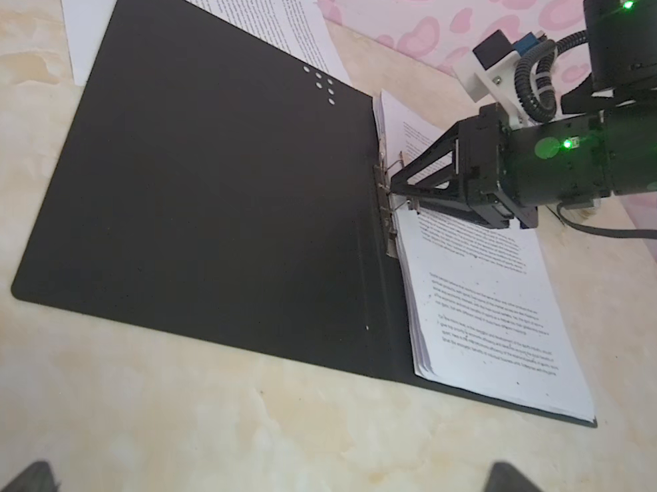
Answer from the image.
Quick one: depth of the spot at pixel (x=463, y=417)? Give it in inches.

14.1 inches

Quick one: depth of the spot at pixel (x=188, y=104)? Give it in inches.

13.5 inches

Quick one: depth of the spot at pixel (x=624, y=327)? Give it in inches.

22.8 inches

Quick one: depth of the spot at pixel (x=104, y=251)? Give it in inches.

9.9 inches

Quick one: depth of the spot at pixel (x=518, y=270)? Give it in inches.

19.8 inches

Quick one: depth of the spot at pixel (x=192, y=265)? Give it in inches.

11.0 inches

